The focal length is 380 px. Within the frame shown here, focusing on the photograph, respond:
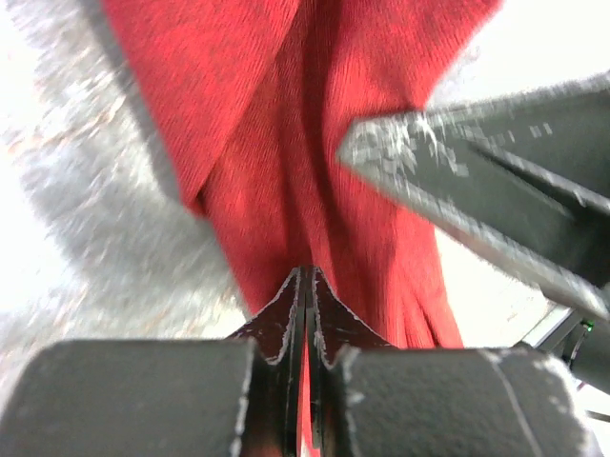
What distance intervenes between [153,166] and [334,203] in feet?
0.20

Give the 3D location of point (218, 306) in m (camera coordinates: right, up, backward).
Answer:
(-0.035, -0.029, -0.143)

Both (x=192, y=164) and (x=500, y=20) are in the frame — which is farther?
(x=500, y=20)

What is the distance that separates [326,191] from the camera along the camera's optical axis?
0.13 m

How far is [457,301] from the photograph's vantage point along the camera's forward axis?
24.2cm

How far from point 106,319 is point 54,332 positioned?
0.56 inches

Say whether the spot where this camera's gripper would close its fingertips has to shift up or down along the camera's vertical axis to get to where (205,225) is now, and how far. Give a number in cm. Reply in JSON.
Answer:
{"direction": "up", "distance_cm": 2.0}

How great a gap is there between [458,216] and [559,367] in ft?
0.25

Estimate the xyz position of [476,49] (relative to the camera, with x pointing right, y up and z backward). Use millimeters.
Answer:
(83, 91, -187)

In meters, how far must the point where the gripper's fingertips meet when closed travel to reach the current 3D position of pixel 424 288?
0.06

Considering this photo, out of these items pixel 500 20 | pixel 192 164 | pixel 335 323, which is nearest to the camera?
pixel 335 323

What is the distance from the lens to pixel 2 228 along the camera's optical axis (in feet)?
0.32

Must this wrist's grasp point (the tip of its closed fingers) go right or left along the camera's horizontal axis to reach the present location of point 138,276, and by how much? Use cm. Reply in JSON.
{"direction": "left", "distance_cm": 5.5}

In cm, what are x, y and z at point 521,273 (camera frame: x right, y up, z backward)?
(6.2, -1.3, -10.9)

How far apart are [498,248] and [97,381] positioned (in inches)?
3.88

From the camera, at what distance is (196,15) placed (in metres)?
0.10

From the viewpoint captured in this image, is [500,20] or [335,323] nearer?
[335,323]

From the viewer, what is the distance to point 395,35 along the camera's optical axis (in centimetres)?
10.8

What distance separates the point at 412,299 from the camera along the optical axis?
0.18m

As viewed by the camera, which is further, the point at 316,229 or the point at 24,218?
the point at 316,229

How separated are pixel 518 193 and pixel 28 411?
0.11 meters

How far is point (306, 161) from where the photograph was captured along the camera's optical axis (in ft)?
0.42

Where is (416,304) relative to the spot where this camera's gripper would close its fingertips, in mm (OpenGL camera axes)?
(53, -17, -31)

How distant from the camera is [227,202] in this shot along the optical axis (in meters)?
0.12

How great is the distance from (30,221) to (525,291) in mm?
325

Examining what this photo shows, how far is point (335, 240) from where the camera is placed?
0.453ft

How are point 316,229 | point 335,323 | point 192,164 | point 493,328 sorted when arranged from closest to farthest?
point 335,323 → point 192,164 → point 316,229 → point 493,328
